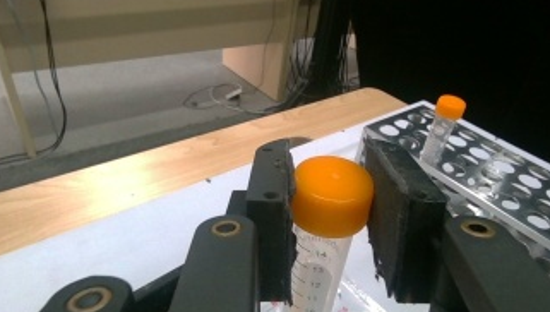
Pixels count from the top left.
<question>Do you have the orange cap in sight? Yes or no?</question>
<answer>yes</answer>
<question>What's the camera depth reading for the point at (418, 228)? Reply in plain English.</question>
<answer>The camera is separated from the point at (418, 228) by 7.4cm.</answer>
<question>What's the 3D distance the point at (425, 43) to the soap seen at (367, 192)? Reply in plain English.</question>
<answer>I can't see the soap here.</answer>
